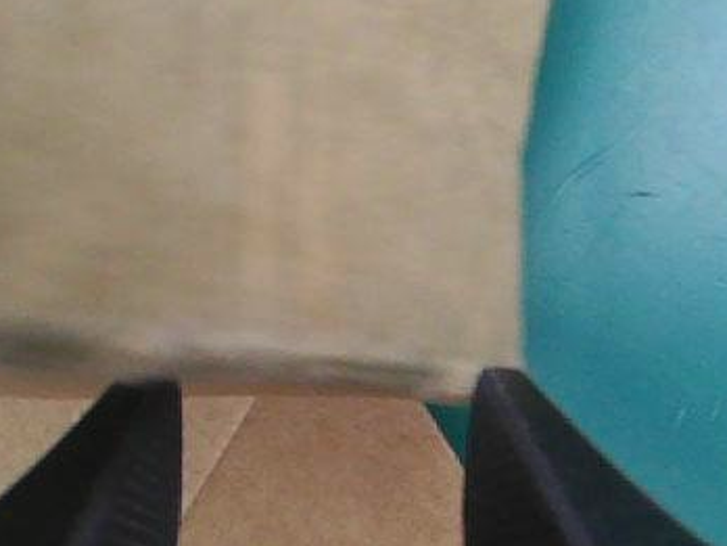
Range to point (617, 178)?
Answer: around 23.1 centimetres
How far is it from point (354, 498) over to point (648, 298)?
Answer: around 7.7 centimetres
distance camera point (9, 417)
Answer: around 21.5 centimetres
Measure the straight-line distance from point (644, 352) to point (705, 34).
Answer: around 7.0 centimetres
